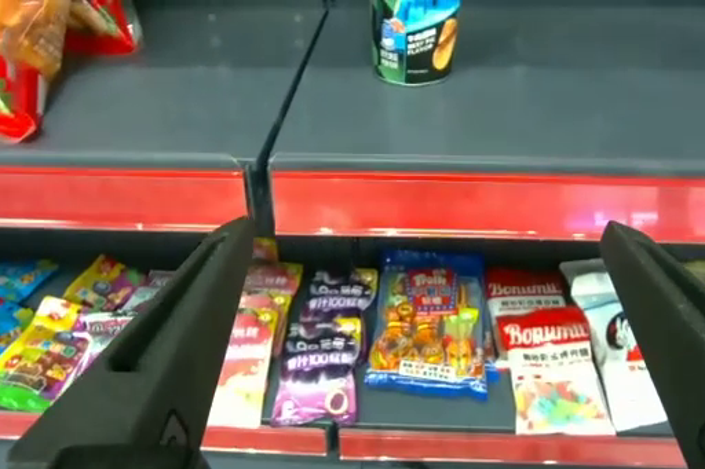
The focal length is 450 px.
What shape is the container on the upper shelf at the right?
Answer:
cylindrical
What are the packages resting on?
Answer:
dark grey shelves
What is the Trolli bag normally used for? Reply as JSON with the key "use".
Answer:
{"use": "holding gummy candy"}
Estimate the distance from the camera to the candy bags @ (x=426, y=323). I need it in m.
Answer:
0.63 meters.
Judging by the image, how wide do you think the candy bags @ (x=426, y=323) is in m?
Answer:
0.15 meters.
